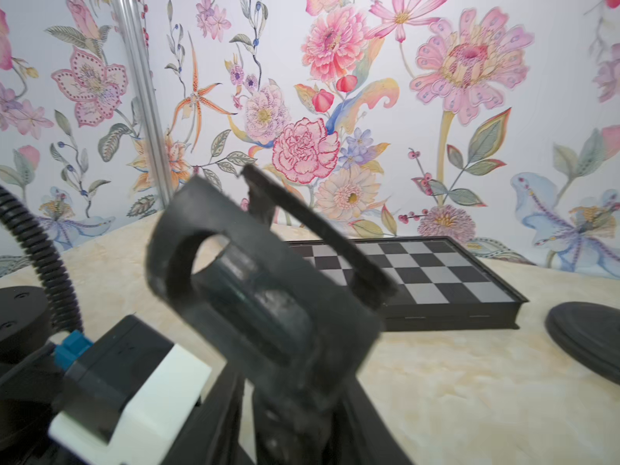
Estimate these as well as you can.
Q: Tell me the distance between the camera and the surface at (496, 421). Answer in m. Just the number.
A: 0.248
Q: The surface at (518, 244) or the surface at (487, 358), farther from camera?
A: surface at (518, 244)
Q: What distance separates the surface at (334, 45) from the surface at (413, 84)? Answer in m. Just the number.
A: 0.154
